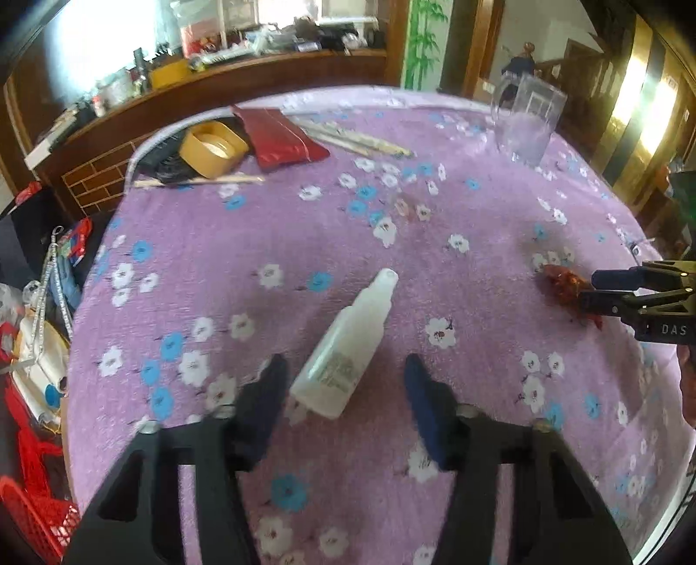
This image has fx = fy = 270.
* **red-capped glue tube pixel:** Not in view
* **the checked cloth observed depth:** Can't see any checked cloth
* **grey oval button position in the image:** Not in frame
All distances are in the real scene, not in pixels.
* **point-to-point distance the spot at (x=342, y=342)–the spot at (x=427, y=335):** 0.07 metres
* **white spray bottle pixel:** (x=344, y=348)
